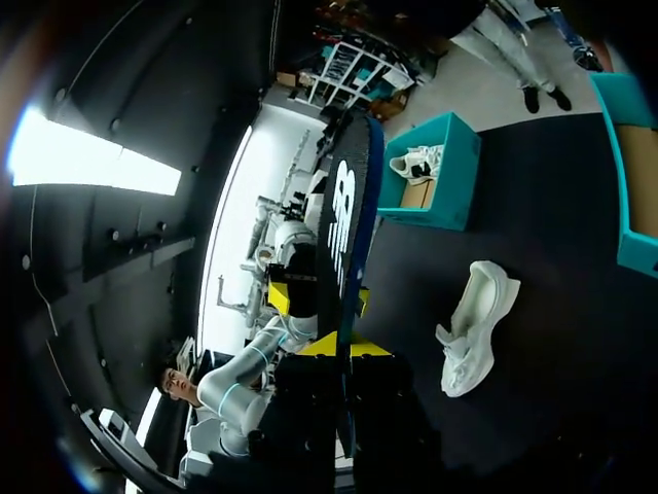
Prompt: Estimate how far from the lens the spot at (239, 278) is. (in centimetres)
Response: Roughly 448.2 centimetres.

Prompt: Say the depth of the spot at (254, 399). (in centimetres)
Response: It's 39.7 centimetres away.

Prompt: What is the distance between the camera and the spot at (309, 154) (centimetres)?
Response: Its depth is about 438.6 centimetres.

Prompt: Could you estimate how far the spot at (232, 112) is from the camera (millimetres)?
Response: It's roughly 3685 millimetres from the lens.

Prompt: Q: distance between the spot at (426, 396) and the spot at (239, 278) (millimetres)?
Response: Straight line: 4825 millimetres.

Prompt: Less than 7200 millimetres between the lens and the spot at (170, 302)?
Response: yep

